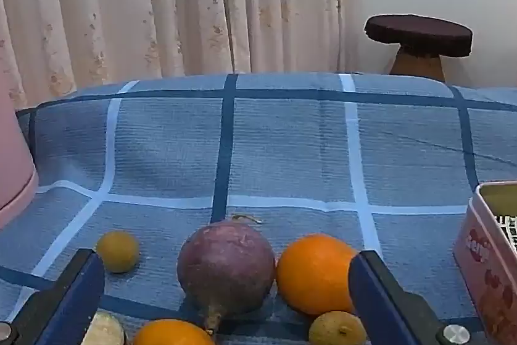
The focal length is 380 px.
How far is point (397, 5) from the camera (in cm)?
221.0
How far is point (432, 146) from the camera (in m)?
0.282
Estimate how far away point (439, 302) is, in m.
0.178
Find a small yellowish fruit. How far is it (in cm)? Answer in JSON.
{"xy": [115, 247], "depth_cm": 22.0}
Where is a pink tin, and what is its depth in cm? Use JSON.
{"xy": [509, 309], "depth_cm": 13.7}
